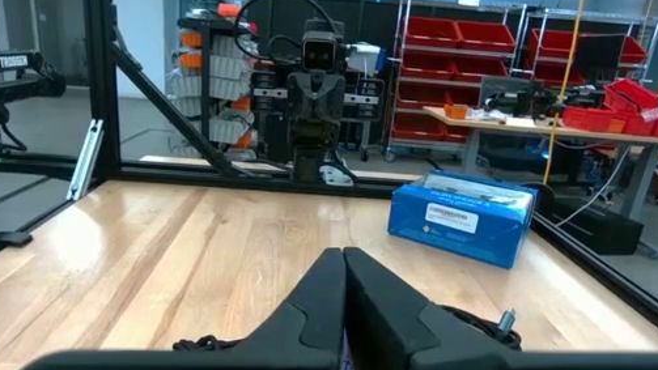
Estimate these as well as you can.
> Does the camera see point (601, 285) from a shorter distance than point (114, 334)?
No
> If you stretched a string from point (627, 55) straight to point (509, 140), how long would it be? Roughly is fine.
165 centimeters
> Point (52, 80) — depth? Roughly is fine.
88 centimeters
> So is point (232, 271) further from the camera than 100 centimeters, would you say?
No
